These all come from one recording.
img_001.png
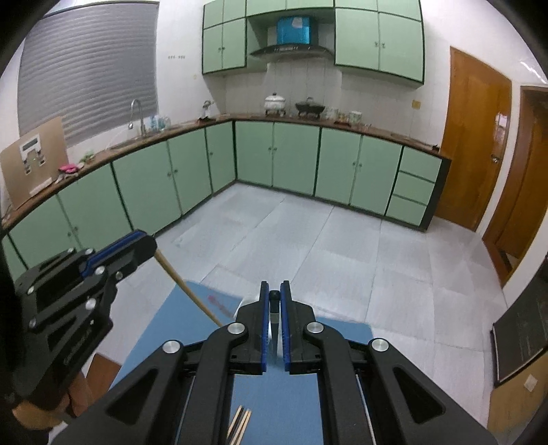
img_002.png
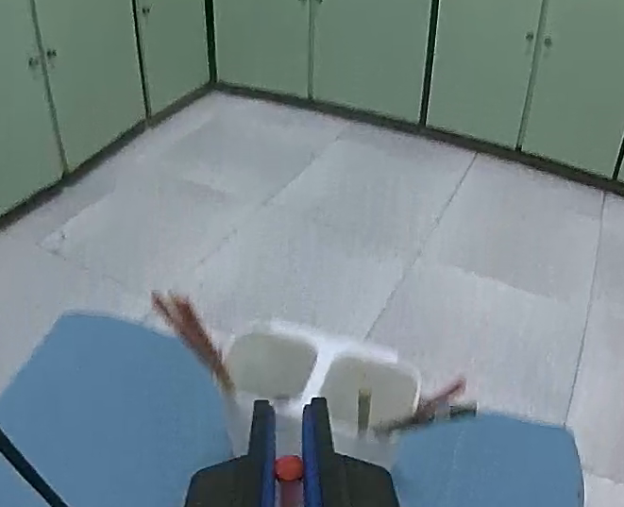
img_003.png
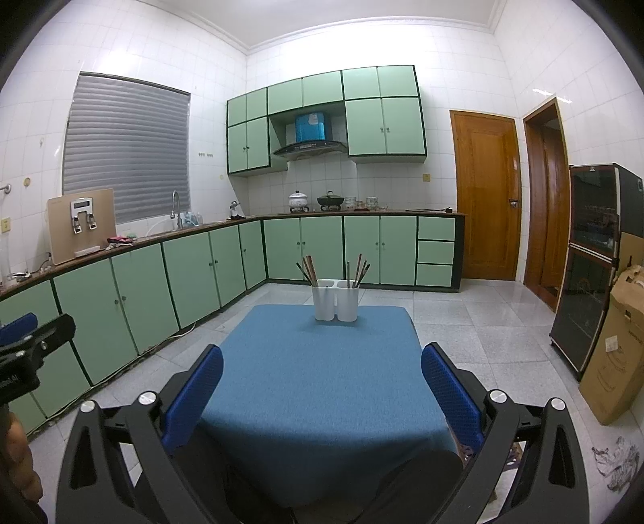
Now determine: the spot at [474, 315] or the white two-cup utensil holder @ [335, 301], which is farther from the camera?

The spot at [474, 315]

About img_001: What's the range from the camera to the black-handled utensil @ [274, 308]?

0.4 feet

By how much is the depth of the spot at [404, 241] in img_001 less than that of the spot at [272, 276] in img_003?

4.2 feet

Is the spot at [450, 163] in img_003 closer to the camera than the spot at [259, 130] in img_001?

No

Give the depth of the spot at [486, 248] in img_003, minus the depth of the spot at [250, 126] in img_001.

1.7 feet

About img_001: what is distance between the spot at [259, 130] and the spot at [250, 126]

0.4 feet

